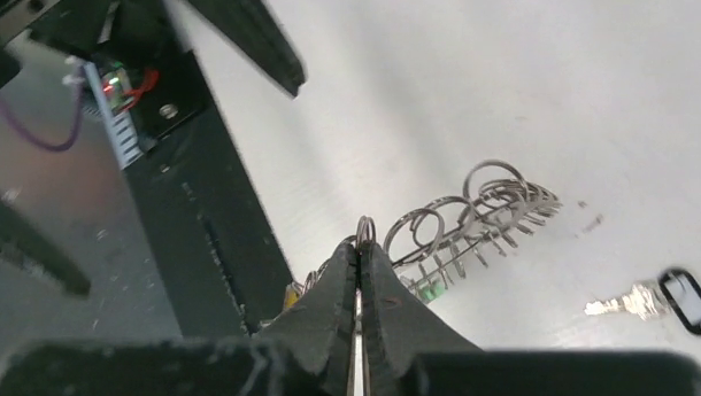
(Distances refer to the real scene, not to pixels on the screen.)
How much distance lies between the spot at (36, 362) and the spot at (422, 31), point to point? Around 409 millimeters.
Using depth, how far is the spot at (596, 7) from the spot at (526, 305)? Around 228 millimeters.
Say how far the spot at (417, 201) is from the spot at (47, 204). Around 404 millimeters.
What's the depth of the spot at (47, 204) in this frame? Around 538 millimeters.
Can you tell how far the spot at (526, 305) is from the camera? Around 361 millimeters.
